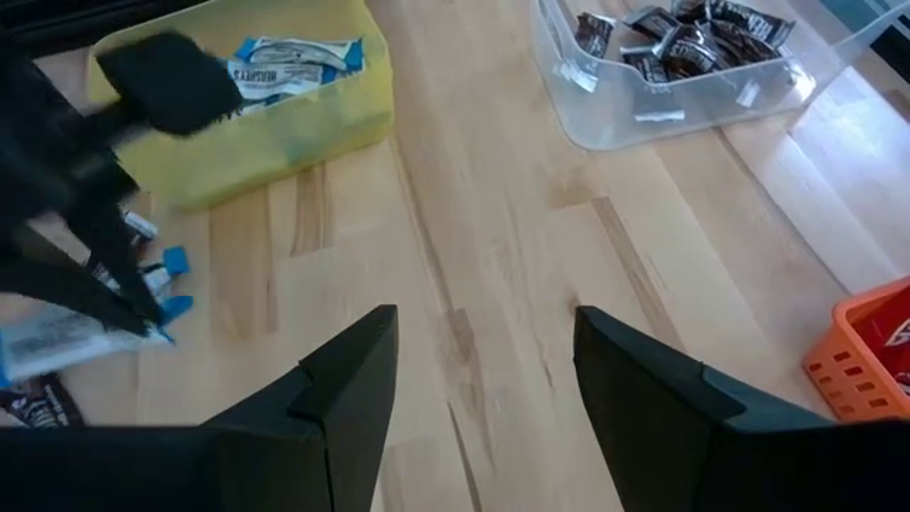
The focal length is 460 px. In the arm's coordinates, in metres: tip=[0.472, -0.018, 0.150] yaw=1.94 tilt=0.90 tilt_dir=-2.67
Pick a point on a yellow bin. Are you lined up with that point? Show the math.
Yellow bin: pixel (286, 64)
Where the gripper would land if it went straight down: (511, 438)
Gap right in the picture ≈ -0.147 m
Gap up in the picture ≈ 0.251 m
Picture right, in the arm's axes = (cos(yaw), sin(yaw)) = (cos(1.94), sin(1.94)) = (-0.361, 0.933)
Picture up, in the arm's axes = (-sin(yaw), cos(yaw)) = (-0.933, -0.361)
Move = gap right * picture right + gap up * picture up = -0.147 * (-0.361, 0.933) + 0.251 * (-0.933, -0.361) = (-0.181, -0.228) m
Target = tip + move = (0.472, -0.018) + (-0.181, -0.228) = (0.291, -0.246) m
Length of the move = sqrt((-0.181)^2 + (-0.228)^2) = 0.291 m
Lined up (within 0.02 m)? 0.291 >= 0.02, so no
